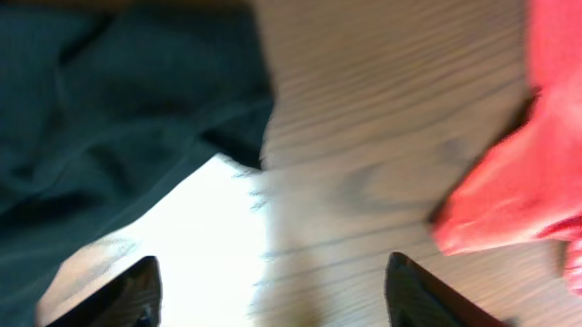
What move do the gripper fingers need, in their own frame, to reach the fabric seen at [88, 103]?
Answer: 103 mm left / 17 mm up / 116 mm forward
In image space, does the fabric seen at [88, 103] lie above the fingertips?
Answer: yes
